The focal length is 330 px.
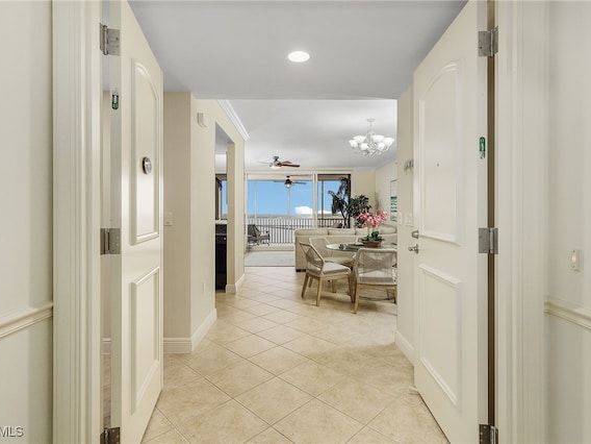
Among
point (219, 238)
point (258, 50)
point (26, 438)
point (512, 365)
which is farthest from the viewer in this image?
point (219, 238)

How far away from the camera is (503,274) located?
1.34m

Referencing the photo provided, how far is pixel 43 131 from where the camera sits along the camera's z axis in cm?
113

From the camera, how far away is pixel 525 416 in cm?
129

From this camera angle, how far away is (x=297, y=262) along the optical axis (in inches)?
260

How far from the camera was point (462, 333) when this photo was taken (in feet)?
5.15

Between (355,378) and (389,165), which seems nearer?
(355,378)

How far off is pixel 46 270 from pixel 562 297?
1.88 metres

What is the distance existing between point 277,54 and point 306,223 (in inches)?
369

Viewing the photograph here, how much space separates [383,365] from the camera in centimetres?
261

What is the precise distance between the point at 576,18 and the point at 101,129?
1.78m

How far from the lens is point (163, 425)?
5.95 ft

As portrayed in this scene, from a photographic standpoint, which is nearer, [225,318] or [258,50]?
[258,50]

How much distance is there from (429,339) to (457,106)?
4.14 feet

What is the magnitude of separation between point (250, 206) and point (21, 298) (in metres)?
10.0

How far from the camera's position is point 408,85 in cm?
271

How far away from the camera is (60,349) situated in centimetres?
117

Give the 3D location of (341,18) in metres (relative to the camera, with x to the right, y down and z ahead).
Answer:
(0.25, -1.09, 1.79)

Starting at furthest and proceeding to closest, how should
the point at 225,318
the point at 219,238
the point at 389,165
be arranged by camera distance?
1. the point at 389,165
2. the point at 219,238
3. the point at 225,318

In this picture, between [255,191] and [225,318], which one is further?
[255,191]

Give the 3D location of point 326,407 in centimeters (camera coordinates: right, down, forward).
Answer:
(18, 112, 202)

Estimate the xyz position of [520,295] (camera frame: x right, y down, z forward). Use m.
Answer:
(0.85, 0.28, 1.29)

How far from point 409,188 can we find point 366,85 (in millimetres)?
904
